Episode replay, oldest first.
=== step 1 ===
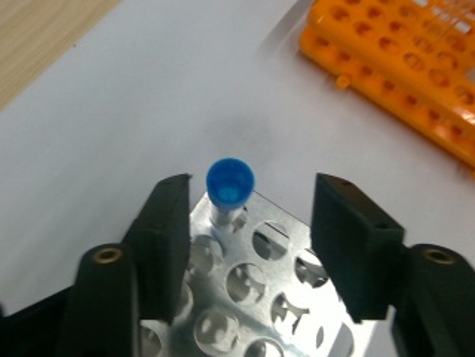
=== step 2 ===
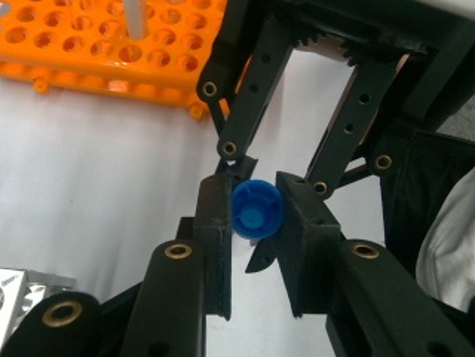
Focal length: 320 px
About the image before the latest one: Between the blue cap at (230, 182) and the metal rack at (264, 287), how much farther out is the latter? 0.04 metres
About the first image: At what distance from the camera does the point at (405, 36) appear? 0.26 metres
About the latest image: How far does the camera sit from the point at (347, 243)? 0.08 metres
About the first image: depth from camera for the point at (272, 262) 0.15 metres
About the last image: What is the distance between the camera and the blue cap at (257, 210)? 0.10 metres
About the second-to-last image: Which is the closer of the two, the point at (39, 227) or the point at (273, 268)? the point at (273, 268)
